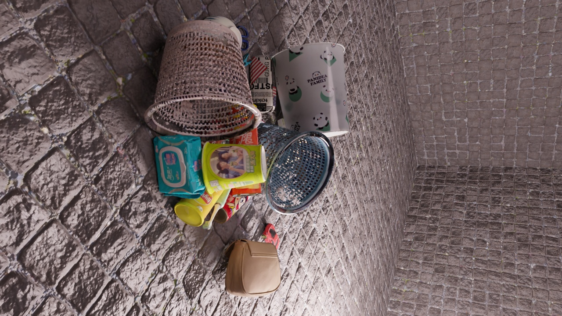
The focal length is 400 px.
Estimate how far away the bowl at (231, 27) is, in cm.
97.1
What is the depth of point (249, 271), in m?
1.04
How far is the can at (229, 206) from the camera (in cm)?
103.5
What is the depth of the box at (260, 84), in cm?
117.5
